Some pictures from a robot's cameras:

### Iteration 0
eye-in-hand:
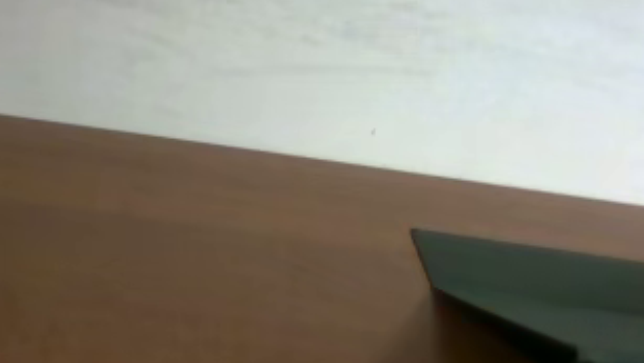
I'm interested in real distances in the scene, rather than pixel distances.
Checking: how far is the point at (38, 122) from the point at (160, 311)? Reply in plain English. The estimated distance from the point at (160, 311) to the point at (38, 122) is 28.9 cm.
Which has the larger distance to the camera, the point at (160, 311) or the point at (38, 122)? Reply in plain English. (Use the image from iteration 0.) Of the point at (160, 311) and the point at (38, 122), the more distant from the viewpoint is the point at (38, 122).

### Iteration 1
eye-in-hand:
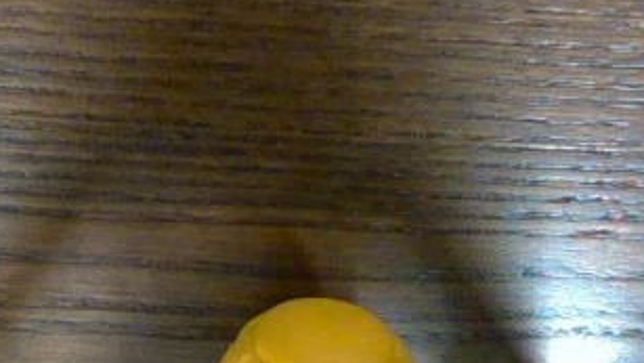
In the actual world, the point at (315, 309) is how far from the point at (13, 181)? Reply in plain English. Going straight from the point at (315, 309) to the point at (13, 181) covers 4.2 cm.
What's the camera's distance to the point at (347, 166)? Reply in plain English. The distance from the camera to the point at (347, 166) is 8.8 cm.
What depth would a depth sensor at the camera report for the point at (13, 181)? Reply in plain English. As far as I can tell, the point at (13, 181) is 8.4 cm from the camera.
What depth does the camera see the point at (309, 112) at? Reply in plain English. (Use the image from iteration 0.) The range from the camera to the point at (309, 112) is 62.8 cm.
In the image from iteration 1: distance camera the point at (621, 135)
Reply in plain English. The depth of the point at (621, 135) is 9.0 cm.
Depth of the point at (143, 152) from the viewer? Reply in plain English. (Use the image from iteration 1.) The picture puts the point at (143, 152) at a depth of 8.4 cm.
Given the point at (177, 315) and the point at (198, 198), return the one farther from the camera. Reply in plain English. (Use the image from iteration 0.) Between the point at (177, 315) and the point at (198, 198), the object deeper in the scene is the point at (198, 198).
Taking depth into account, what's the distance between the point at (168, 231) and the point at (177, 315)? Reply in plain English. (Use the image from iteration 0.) Straight-line distance, the point at (168, 231) to the point at (177, 315): 9.7 cm.
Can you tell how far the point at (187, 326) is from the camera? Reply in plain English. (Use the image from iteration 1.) The distance from the camera to the point at (187, 326) is 9.2 cm.
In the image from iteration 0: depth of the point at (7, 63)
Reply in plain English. Measured from the camera, the point at (7, 63) is 57.2 cm away.
